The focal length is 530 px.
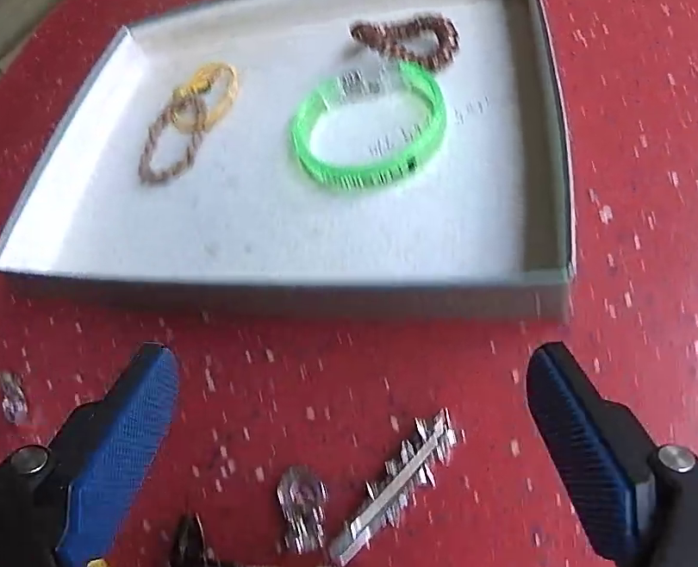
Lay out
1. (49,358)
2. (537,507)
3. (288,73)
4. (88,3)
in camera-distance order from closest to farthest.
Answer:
(537,507) → (49,358) → (288,73) → (88,3)

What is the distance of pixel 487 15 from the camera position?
0.27m

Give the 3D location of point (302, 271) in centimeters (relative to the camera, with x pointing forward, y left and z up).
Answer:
(22.8, 2.0, 0.5)

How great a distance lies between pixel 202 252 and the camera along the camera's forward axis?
0.819 feet

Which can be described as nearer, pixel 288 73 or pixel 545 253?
pixel 545 253

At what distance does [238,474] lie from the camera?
0.649ft

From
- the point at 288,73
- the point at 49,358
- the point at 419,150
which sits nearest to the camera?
the point at 419,150

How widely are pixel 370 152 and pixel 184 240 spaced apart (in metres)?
0.10

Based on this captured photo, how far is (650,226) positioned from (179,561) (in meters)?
0.22

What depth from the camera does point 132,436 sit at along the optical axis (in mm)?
91

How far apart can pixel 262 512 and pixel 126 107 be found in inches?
11.29

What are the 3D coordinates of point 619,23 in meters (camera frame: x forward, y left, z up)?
(0.242, -0.153, 0.140)

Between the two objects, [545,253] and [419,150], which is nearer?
[545,253]

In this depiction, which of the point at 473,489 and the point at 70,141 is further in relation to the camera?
the point at 70,141

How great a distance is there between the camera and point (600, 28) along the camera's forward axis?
0.24m

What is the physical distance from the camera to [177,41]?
340 millimetres

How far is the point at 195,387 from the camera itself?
22.2 cm

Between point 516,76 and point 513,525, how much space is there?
0.20 m

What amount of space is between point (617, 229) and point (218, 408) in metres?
0.18

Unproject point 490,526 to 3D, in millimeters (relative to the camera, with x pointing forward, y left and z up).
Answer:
(162, -47, -83)

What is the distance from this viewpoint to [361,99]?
0.27 meters

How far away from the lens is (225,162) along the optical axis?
0.27 meters

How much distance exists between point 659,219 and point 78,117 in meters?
0.34
